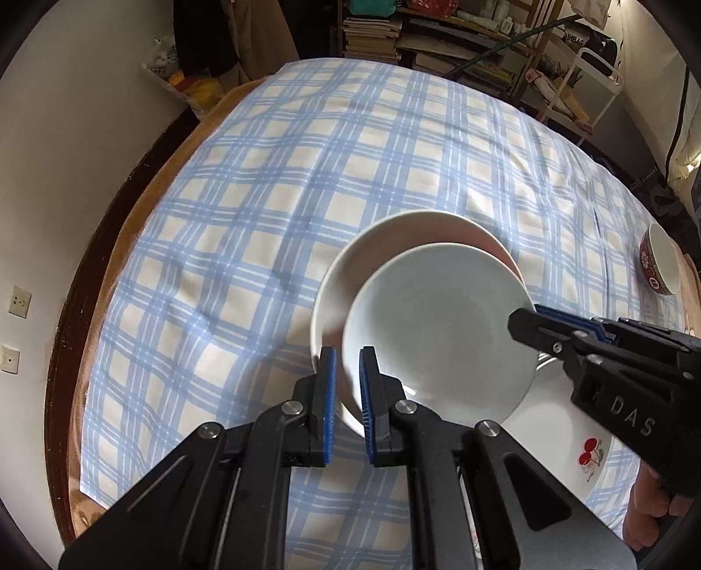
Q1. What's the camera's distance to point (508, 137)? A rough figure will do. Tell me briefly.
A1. Depth: 0.27 m.

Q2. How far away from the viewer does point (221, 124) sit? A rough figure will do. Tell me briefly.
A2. Around 0.30 m.

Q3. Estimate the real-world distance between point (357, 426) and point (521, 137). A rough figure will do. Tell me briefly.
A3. Estimated: 0.39 m.

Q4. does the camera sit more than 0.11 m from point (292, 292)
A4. yes

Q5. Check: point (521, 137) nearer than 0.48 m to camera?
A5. yes

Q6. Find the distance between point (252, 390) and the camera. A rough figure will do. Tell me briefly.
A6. 0.17 m from the camera.

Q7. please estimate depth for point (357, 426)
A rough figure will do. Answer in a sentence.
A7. The camera is 0.12 m from point (357, 426).

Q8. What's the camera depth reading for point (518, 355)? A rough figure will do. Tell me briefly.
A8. Depth: 0.13 m.

